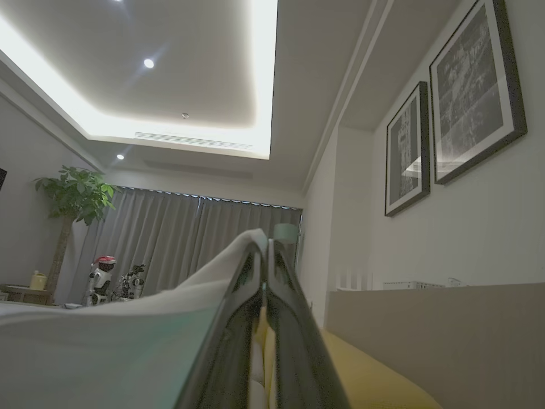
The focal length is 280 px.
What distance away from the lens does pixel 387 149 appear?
1.807 meters

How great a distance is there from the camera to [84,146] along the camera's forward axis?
3662 millimetres

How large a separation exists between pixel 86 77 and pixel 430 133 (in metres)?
3.018

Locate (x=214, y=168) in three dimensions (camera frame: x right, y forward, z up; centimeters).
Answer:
(-81.5, 393.0, 49.7)

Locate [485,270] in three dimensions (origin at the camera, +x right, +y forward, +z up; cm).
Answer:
(66.7, 87.1, -20.7)

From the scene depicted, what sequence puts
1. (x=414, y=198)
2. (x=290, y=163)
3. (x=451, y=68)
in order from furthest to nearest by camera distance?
(x=290, y=163) → (x=414, y=198) → (x=451, y=68)

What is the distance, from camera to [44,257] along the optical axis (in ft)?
10.054

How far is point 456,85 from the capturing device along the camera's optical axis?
3.810 ft

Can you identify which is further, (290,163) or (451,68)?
(290,163)

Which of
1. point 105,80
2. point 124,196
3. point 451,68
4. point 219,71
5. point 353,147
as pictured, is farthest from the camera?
point 124,196

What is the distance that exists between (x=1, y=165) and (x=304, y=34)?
9.569 feet

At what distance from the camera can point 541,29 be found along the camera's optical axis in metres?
0.811

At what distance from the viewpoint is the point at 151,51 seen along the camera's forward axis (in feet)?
7.637

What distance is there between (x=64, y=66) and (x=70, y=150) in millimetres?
1153

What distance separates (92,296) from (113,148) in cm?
194.1

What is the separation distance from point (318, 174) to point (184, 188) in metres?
2.080

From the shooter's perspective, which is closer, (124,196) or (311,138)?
(311,138)

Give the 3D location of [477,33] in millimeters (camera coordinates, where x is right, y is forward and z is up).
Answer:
(746, 1063, 624)

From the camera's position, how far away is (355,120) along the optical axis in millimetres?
2165

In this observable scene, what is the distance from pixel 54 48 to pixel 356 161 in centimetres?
271.9

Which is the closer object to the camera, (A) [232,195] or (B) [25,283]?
(B) [25,283]

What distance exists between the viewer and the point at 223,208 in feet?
13.346

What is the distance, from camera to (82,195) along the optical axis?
3.114 m
